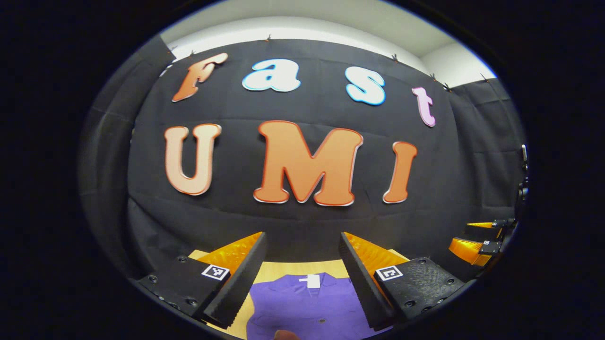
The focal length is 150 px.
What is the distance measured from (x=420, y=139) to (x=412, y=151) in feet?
0.44

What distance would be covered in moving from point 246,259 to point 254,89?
64.3 centimetres

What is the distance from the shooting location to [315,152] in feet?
1.82

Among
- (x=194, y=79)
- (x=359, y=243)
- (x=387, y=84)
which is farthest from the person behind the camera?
(x=387, y=84)

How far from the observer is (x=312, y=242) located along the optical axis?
24.87 inches

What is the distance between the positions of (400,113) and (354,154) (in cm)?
40.1

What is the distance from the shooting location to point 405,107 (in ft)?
1.99

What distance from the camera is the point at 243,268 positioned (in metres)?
0.07

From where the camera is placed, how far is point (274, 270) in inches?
22.54

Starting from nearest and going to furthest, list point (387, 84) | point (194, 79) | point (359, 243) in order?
point (359, 243)
point (194, 79)
point (387, 84)

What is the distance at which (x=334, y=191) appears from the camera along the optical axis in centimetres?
57.8

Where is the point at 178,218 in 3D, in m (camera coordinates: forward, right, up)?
(0.507, -0.586, -0.243)

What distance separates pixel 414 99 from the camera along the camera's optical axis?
61.3 cm

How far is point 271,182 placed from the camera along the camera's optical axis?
0.55 m

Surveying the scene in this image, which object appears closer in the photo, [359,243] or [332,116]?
[359,243]

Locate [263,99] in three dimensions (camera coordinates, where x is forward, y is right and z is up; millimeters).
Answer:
(520, -155, 330)

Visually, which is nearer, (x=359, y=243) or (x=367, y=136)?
(x=359, y=243)

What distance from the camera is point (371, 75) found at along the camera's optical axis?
56.7 cm

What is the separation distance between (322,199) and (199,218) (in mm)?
546

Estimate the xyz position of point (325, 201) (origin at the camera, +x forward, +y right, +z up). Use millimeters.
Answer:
(580, 94, -128)

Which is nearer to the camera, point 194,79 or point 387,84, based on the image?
point 194,79

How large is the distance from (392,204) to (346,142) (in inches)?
15.98

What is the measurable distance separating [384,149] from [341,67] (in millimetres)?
506
